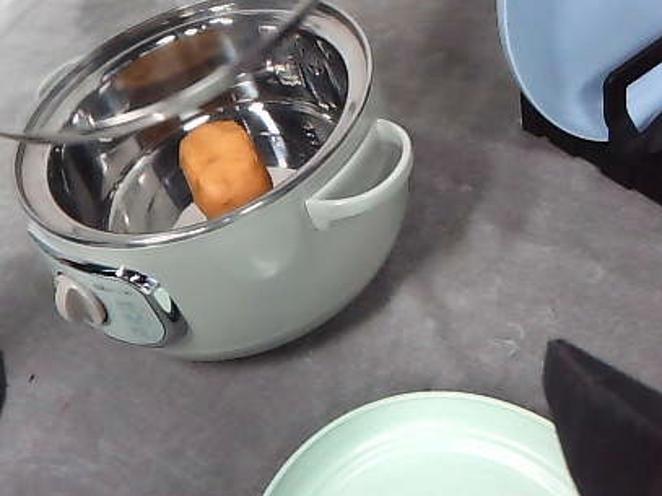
Operator: Is the spot at <623, 321> in front of the spot at <426, 4>, as seen from the camera? Return a boolean.
Robot: true
Operator: What's the z-distance of the spot at <492, 369> from the camera? A rough figure will do. Spell it out.
Robot: forty-four centimetres
Operator: Does the spot at <13, 226> sit beyond the 100 centimetres mark from the camera? Return a boolean.
Robot: false
Operator: Relative to the camera, is the spot at <641, 444> nearer than the spot at <282, 446>? Return a boolean.
Robot: true
